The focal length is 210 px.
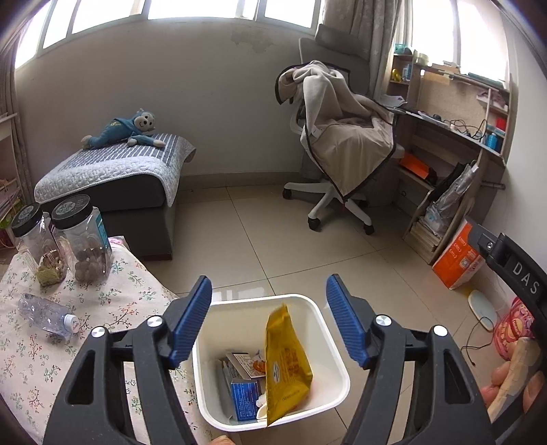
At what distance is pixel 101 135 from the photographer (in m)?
0.62

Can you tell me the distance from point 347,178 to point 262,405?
2.583ft

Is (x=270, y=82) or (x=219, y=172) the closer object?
(x=270, y=82)

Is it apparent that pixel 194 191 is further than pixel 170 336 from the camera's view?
Yes

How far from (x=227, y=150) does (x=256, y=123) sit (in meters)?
0.24

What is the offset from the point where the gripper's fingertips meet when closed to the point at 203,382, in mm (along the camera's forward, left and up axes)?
(104, 94, -190)

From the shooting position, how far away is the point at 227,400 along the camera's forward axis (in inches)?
14.17

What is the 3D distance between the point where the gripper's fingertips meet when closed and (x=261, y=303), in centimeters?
25.1

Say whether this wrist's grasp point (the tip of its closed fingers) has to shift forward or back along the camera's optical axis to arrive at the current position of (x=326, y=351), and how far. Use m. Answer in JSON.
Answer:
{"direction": "forward", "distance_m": 0.168}

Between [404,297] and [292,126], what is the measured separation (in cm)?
100.9

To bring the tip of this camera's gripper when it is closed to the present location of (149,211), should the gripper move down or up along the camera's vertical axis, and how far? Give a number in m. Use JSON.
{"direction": "up", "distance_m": 0.083}

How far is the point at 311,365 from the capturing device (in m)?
0.35

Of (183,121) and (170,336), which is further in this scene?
(183,121)

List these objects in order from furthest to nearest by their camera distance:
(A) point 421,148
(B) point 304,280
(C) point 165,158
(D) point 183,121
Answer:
1. (A) point 421,148
2. (D) point 183,121
3. (B) point 304,280
4. (C) point 165,158

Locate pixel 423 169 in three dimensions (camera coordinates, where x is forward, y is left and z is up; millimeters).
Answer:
(1028, -967, 356)

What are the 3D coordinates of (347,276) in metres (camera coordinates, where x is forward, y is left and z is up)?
(0.798, -0.317, -0.198)

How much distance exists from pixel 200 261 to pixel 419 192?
4.860 feet

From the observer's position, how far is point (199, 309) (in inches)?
3.59

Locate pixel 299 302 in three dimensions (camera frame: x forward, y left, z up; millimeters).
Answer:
(373, -56, -140)

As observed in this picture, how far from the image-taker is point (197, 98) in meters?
0.92

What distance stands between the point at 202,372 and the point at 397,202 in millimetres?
1671

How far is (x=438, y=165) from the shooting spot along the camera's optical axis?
3.282 feet

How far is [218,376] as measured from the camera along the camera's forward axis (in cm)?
40.4

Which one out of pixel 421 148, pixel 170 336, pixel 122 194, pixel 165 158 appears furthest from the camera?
pixel 421 148

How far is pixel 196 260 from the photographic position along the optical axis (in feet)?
2.50

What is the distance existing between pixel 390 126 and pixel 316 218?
60.6cm

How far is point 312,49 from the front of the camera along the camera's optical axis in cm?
84.2
